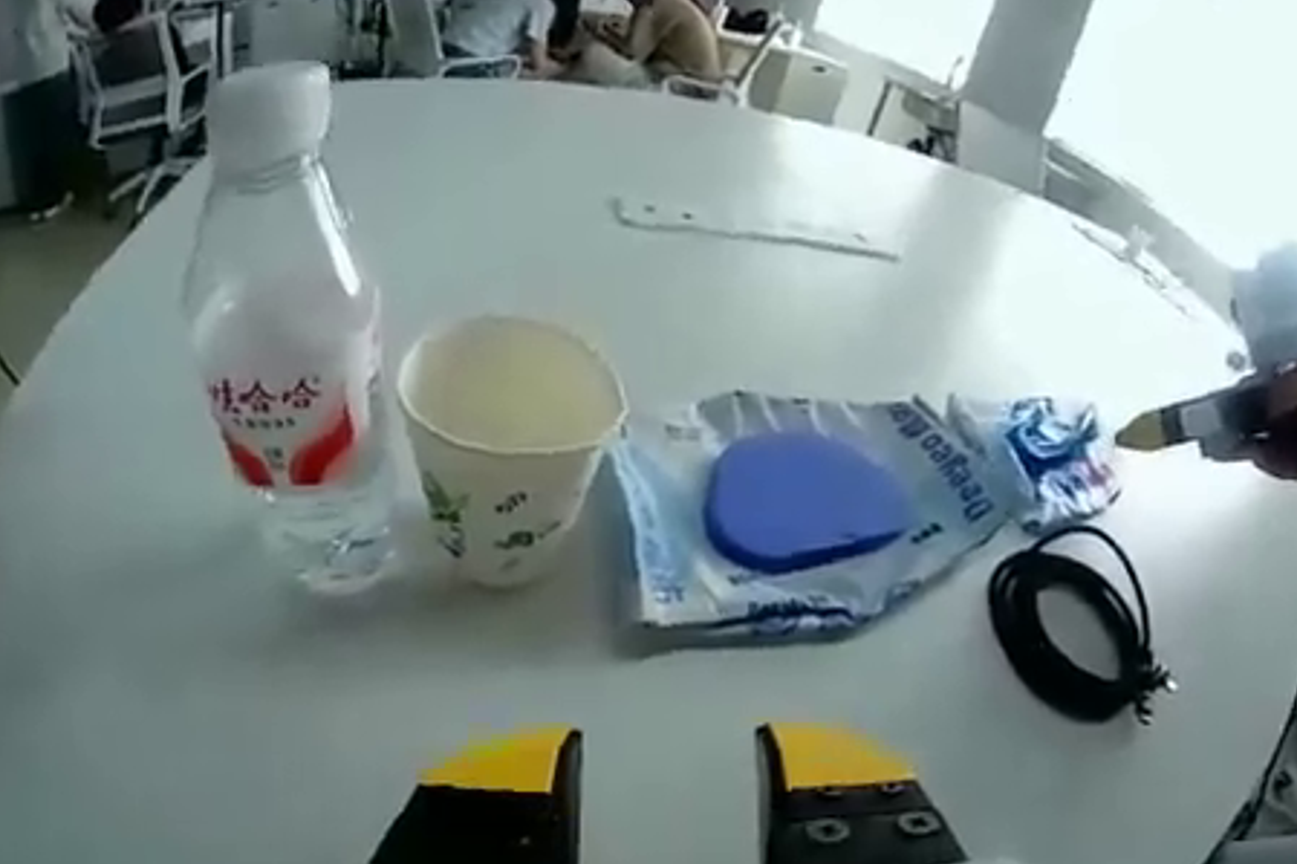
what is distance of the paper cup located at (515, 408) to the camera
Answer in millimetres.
207 millimetres

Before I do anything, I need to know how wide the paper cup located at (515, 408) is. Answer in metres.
0.065 metres

